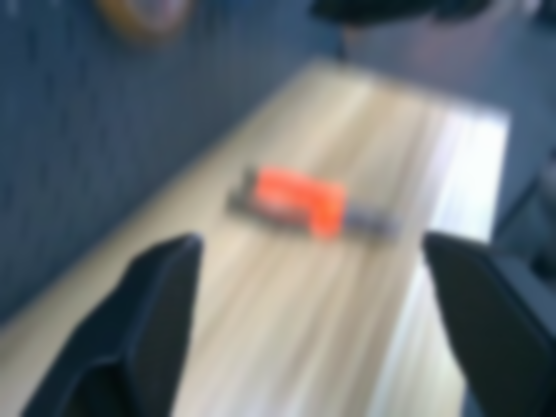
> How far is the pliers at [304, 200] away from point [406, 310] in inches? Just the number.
5.0
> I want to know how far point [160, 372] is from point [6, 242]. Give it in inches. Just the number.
8.6
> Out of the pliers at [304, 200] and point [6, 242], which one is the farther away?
pliers at [304, 200]
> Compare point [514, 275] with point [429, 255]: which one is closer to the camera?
point [514, 275]
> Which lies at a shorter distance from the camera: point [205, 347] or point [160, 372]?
point [160, 372]
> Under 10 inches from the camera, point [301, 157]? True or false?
false
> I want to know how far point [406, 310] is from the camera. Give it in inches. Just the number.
11.0
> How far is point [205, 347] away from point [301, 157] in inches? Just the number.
8.9
